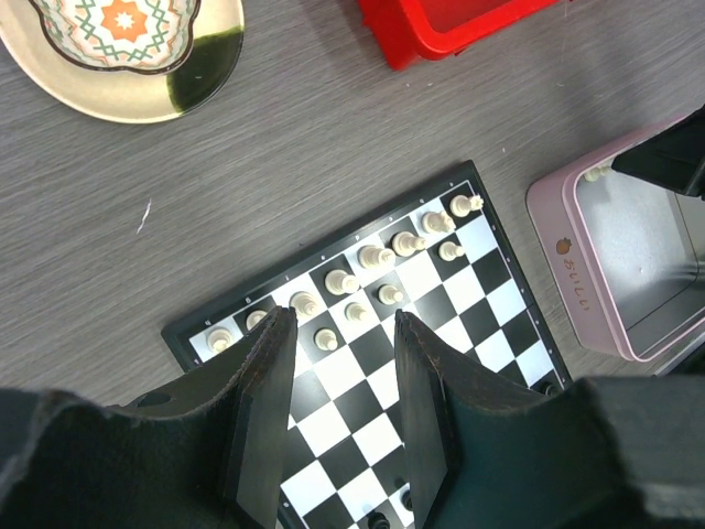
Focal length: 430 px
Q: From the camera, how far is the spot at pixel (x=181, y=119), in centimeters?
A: about 30.9 cm
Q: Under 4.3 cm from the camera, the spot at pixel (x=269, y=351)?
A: no
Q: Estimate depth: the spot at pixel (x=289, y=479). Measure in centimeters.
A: about 32.1 cm
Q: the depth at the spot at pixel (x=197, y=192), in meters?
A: about 0.314 m
